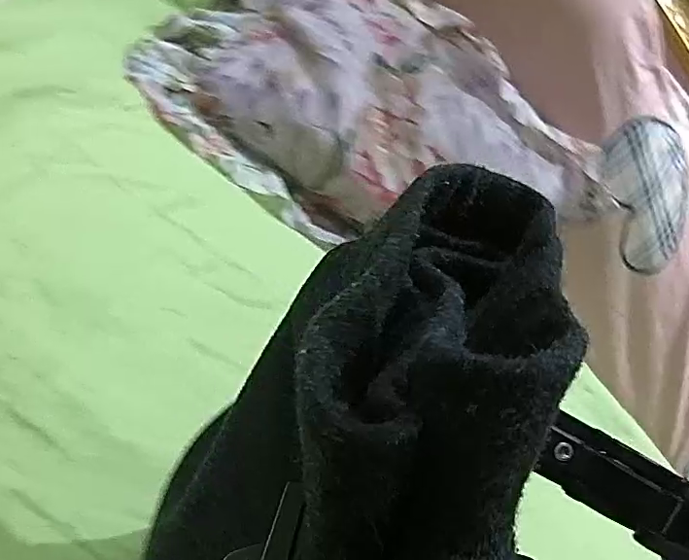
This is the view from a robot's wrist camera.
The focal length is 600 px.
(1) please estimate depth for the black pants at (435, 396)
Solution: Roughly 7.3 centimetres
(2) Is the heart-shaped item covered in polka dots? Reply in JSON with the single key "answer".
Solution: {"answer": "no"}
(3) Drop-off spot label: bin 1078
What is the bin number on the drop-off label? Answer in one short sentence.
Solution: The drop-off label says bin 1078.
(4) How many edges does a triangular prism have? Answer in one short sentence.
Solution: A triangular prism has nine edges.
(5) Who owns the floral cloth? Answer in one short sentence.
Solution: I can't tell from the photo who owns the floral cloth.
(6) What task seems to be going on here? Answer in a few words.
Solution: Handling or folding clothes
